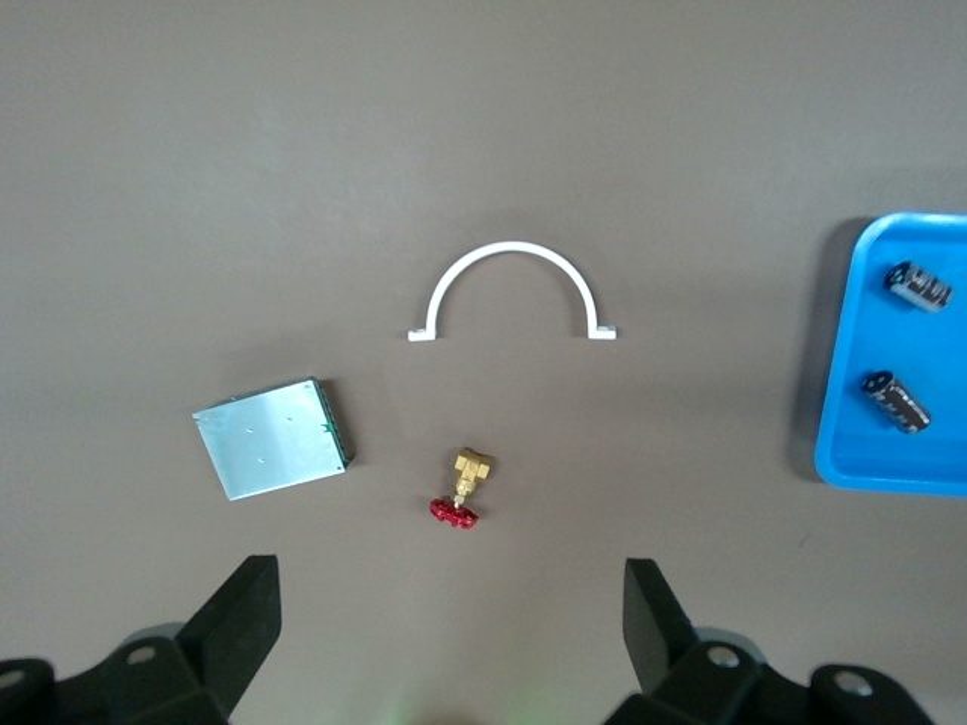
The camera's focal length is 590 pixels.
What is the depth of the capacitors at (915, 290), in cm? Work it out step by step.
Physical span ≈ 3.2 cm
Edge pixels: (908, 302), (928, 270)
Span in the image = √((928 - 908)² + (302 - 270)²) = 38 px
Distance from the camera = focal length · physical span / span in the image = 590 · 3.2 / 38 = 49.7 cm
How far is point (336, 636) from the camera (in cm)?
67.5
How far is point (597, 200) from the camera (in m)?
0.549
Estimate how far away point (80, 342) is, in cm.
60.6
